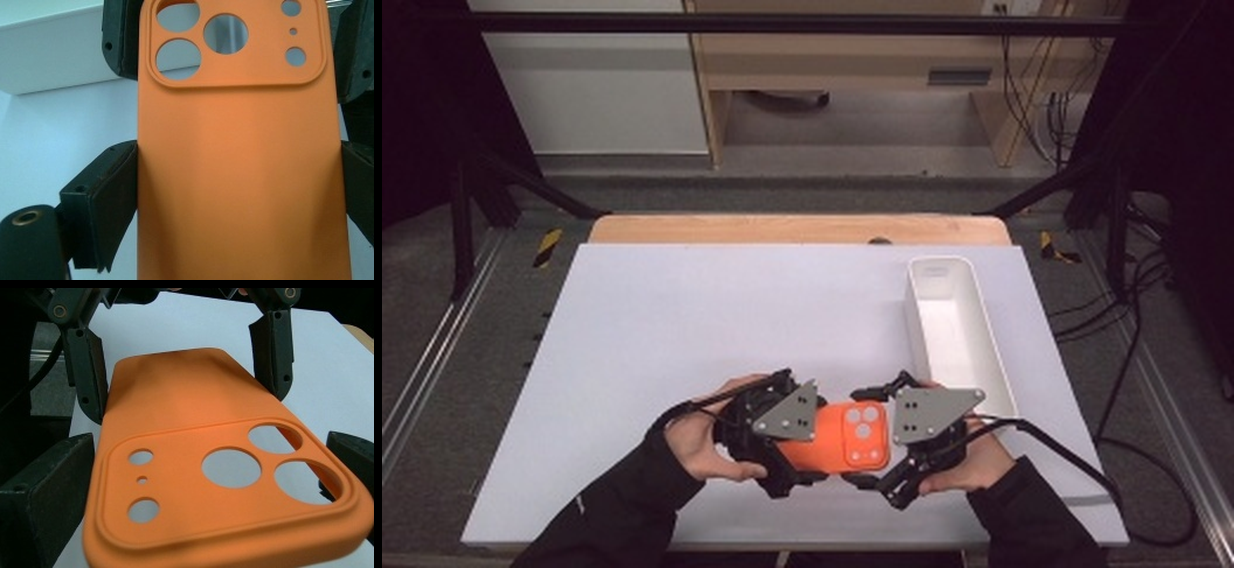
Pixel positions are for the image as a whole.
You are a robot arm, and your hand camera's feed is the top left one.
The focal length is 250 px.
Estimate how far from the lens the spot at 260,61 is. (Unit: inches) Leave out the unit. 3.4
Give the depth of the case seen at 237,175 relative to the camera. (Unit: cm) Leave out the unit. 8.2
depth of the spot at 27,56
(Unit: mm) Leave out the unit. 259
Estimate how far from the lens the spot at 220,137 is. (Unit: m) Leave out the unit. 0.084
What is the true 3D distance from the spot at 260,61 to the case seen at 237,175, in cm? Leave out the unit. 4.0
